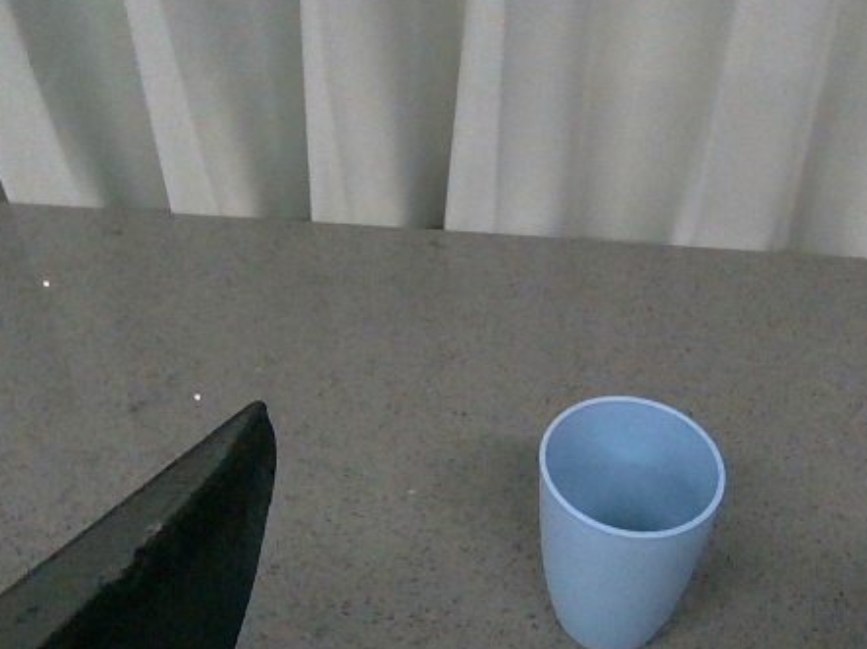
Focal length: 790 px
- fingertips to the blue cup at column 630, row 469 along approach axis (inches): 8
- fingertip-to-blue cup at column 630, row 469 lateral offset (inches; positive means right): +2
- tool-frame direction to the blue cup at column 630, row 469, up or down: down
